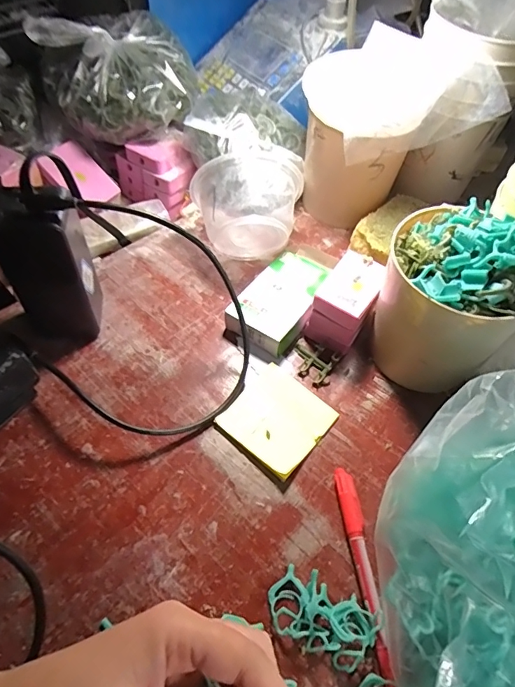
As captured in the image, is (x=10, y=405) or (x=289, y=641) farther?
(x=10, y=405)

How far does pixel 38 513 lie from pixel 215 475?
12.8 cm

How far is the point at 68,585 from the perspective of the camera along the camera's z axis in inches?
11.56

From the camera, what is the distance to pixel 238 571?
1.000 ft

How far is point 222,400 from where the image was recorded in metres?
0.381

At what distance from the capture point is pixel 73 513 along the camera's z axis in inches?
12.59

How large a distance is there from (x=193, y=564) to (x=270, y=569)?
0.053 m

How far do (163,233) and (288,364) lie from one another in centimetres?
21.2

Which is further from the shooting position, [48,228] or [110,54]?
[110,54]

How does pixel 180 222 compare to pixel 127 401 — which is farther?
pixel 180 222

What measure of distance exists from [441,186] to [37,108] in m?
0.464

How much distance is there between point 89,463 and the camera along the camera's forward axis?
342 millimetres

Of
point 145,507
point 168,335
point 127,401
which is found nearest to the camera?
point 145,507

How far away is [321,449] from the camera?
359 mm

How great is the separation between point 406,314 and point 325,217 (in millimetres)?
215

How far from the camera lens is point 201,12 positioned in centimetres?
56.6

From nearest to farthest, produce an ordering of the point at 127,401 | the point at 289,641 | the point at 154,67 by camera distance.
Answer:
the point at 289,641
the point at 127,401
the point at 154,67

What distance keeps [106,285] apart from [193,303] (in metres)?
0.090

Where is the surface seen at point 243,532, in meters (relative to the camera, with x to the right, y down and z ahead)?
(-0.010, 0.136, 0.320)

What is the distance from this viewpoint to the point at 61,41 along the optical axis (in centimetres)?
44.7

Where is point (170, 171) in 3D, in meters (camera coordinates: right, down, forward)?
(-0.098, -0.194, 0.500)

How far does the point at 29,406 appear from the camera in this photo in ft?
1.198

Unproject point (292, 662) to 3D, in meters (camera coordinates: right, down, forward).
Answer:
(0.022, 0.198, 0.276)
